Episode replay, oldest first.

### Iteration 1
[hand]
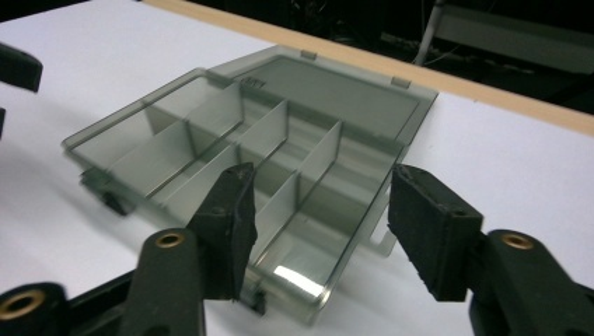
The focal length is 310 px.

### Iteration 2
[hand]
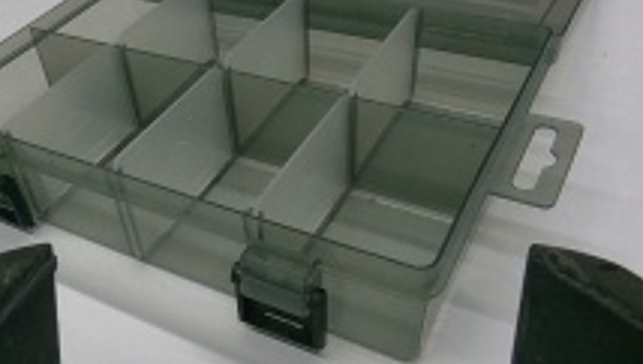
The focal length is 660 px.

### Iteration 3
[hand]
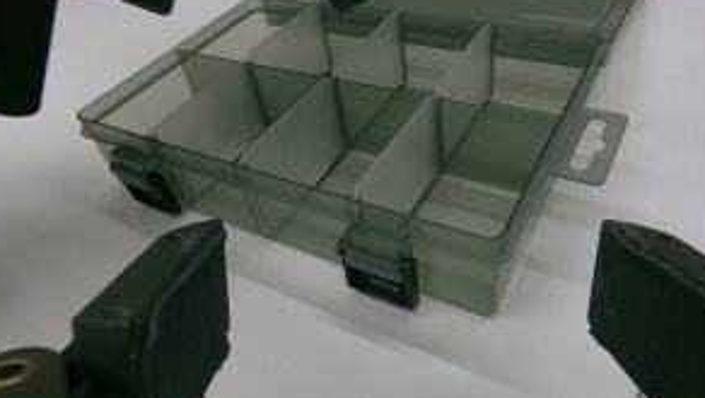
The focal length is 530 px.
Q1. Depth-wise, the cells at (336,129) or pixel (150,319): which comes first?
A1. pixel (150,319)

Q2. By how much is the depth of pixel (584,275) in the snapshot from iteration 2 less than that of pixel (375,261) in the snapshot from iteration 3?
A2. 8.2 centimeters

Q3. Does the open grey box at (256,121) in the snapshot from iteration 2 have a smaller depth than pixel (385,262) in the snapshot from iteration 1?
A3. no

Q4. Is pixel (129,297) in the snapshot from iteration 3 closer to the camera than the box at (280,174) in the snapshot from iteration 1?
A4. yes

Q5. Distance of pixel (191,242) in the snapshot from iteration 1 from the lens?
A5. 6.5 centimeters

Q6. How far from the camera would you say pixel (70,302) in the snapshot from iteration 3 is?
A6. 21.0 centimeters

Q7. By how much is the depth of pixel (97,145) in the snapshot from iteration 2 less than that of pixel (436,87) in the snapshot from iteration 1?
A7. 14.3 centimeters

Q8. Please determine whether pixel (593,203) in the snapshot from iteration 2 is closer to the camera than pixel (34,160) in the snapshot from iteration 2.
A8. no

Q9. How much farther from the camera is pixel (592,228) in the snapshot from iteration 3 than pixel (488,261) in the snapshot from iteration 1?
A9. 13.5 centimeters

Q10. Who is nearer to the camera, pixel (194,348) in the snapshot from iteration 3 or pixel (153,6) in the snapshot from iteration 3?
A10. pixel (194,348) in the snapshot from iteration 3

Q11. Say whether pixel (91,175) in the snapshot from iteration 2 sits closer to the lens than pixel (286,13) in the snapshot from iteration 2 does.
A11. yes

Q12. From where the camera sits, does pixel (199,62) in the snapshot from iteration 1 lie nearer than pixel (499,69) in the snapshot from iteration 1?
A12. yes

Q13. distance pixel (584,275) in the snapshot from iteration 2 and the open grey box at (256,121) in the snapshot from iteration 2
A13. 17.0 centimeters

